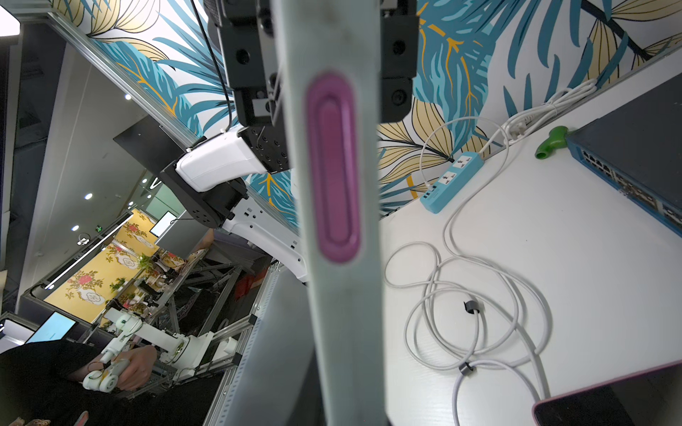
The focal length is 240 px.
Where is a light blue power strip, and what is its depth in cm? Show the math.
Location: (437, 197)
Opposite edges: (426, 208), (477, 154)
Size in pixels = sqrt((477 - 426)^2 + (208 - 154)^2) = 74 px
True size: about 16.4 cm
Depth = focal length * true size / size in pixels = 240 * 16.4 / 74 = 53.2 cm
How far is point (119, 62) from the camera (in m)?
0.638
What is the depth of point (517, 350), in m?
0.309
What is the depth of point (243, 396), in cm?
65.0
